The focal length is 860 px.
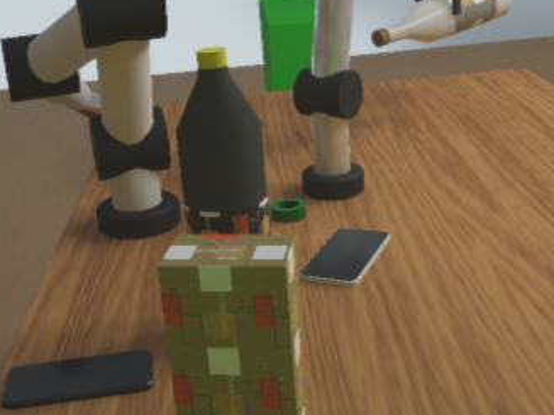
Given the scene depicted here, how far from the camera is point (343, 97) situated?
125.2 centimetres

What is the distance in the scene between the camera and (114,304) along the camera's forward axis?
1033 mm

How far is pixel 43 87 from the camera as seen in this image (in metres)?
1.210

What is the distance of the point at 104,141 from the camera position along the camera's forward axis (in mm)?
1172

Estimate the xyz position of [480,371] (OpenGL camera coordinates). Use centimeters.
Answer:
(19.3, -15.7, -85.1)

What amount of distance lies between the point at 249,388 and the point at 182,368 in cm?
5.6

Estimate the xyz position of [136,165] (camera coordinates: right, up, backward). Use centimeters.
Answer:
(-19.7, 5.9, -119.8)

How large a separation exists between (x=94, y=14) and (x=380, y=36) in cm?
62.3

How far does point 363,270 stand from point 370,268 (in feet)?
0.080

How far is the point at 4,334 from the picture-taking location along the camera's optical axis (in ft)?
7.872

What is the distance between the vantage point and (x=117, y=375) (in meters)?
0.866

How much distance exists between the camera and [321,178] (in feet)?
4.263

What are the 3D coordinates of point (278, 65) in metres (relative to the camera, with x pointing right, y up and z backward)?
(0.005, 0.470, -2.849)

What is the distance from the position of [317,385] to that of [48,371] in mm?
277

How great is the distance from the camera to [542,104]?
1.718 meters

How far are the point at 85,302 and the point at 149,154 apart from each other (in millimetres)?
250

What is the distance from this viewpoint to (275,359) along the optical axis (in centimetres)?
67.2
